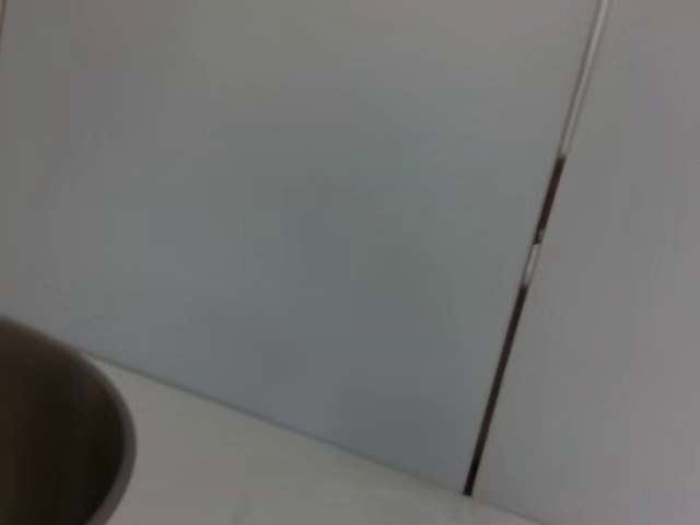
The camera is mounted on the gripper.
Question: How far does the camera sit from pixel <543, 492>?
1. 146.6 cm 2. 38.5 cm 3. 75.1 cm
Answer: 2. 38.5 cm

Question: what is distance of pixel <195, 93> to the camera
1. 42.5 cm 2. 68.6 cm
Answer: 1. 42.5 cm

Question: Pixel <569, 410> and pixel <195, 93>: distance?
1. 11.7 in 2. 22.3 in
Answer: 1. 11.7 in

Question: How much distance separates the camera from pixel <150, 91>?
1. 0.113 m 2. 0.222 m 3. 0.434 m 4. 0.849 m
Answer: 3. 0.434 m

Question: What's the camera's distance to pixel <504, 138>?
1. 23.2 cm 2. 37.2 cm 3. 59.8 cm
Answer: 2. 37.2 cm

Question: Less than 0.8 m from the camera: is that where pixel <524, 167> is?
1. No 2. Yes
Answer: 2. Yes

